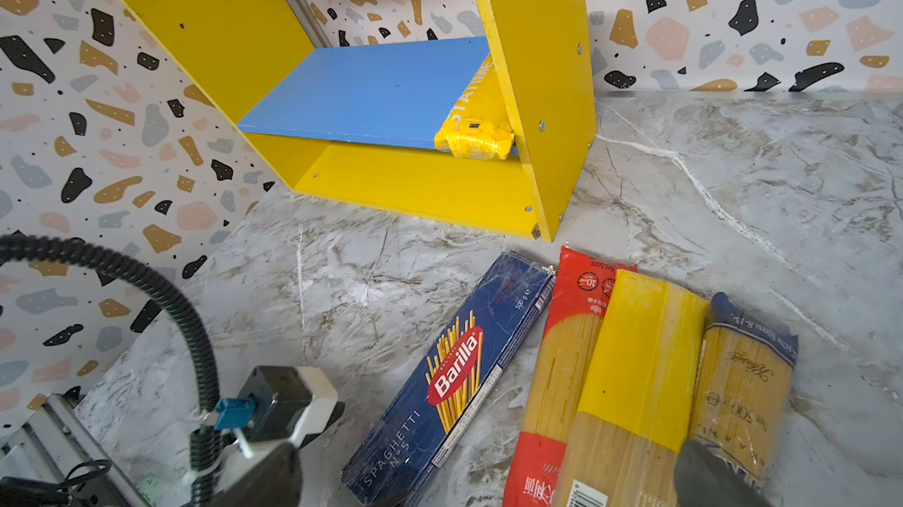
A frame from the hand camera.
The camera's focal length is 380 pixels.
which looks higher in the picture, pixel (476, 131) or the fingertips pixel (476, 131)
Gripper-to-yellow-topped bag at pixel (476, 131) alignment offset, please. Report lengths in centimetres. left by 0.8 cm and up by 1.5 cm
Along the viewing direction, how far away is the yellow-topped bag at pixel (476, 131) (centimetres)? approx. 34.7 cm
